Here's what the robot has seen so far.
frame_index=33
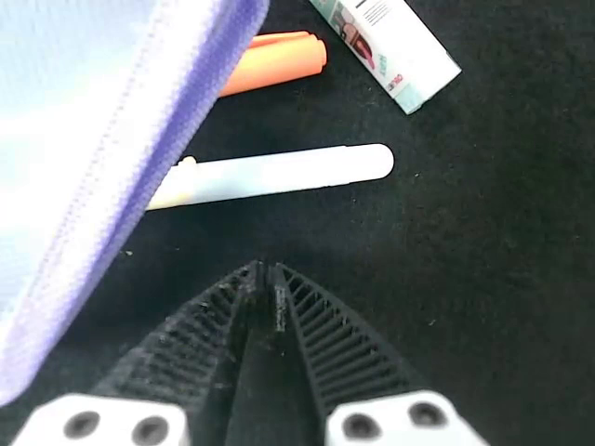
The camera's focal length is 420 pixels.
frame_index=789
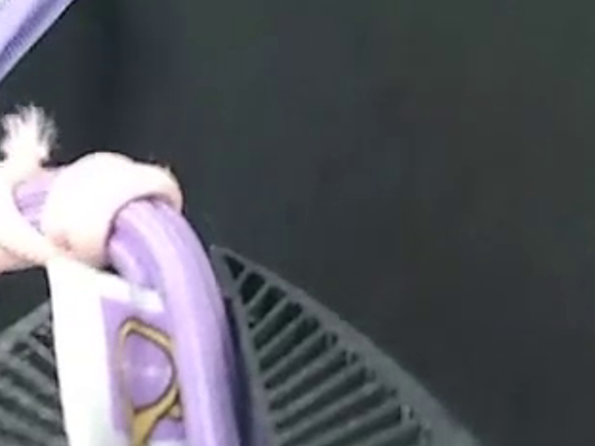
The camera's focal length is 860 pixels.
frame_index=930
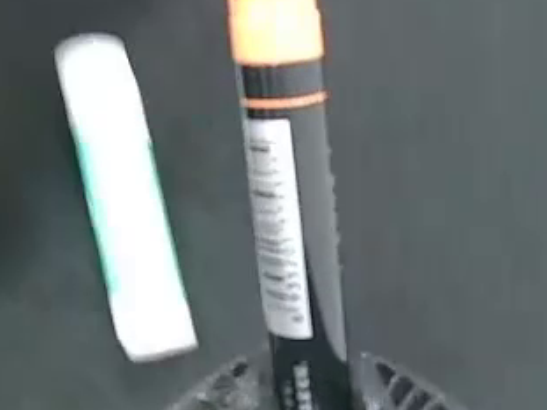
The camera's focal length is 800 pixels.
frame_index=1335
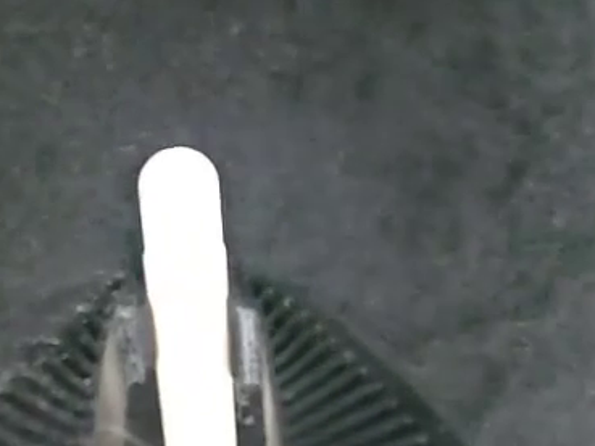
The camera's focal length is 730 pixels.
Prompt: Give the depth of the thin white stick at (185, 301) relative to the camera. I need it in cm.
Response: 11.9 cm.

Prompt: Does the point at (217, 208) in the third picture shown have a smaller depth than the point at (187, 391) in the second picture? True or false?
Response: False.

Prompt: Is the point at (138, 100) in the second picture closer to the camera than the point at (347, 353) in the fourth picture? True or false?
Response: False.

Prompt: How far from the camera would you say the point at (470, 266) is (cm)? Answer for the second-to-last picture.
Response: 29.0 cm.

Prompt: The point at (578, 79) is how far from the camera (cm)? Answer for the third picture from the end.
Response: 33.2 cm.

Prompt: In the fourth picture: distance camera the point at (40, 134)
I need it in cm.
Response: 10.7 cm.

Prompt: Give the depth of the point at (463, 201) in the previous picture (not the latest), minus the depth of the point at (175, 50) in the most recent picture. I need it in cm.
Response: 19.5 cm.

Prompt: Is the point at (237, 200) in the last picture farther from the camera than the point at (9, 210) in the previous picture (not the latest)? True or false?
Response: False.

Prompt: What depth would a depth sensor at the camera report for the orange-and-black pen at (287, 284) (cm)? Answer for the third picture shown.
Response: 12.4 cm.

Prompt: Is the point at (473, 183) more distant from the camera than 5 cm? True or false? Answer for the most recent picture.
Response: True.

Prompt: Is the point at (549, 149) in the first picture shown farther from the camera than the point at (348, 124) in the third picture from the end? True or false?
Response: False.

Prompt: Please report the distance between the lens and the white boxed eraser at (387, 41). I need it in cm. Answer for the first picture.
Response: 14.3 cm.

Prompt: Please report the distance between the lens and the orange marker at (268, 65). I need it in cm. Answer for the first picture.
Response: 14.2 cm.

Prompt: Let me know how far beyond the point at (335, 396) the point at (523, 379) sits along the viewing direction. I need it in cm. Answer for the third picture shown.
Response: 15.6 cm.

